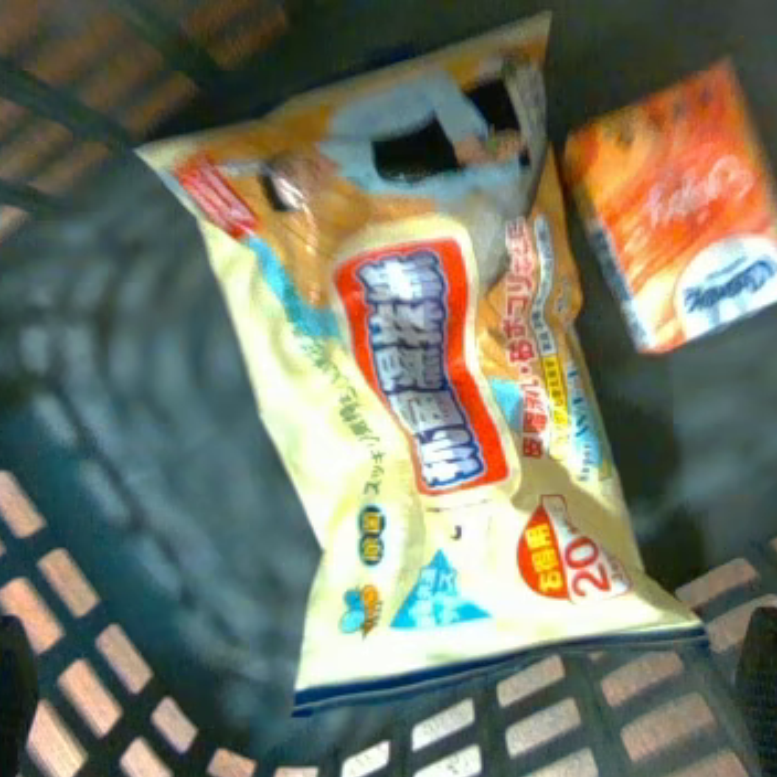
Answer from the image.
- What is the Euclidean distance from the gripper fingertips to the snack bag at pixel (374, 199)?
a: 147 mm b: 241 mm c: 55 mm d: 90 mm
- a
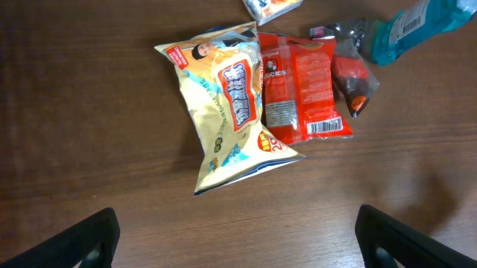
- What is the Euclidean distance from the gripper fingertips to the snack bag at pixel (216, 59)?
a: 399 mm b: 228 mm
- b
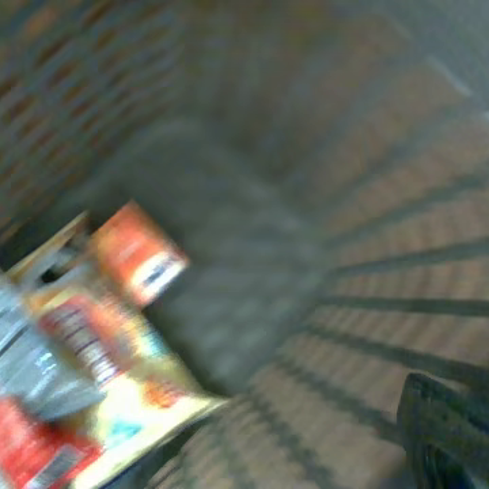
- What is the Euclidean distance from the gripper fingertips to the yellow chip bag at pixel (155, 401)?
a: 258 mm b: 378 mm
- a
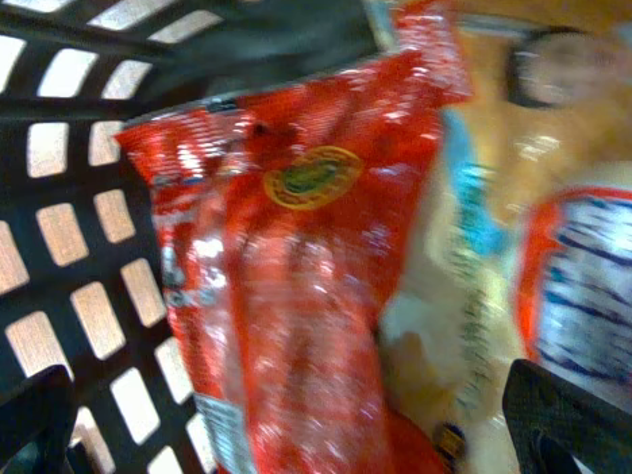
- What is the Euclidean distance from the gripper fingertips to the snack bag at pixel (284, 177)?
a: 103 mm b: 65 mm
- b
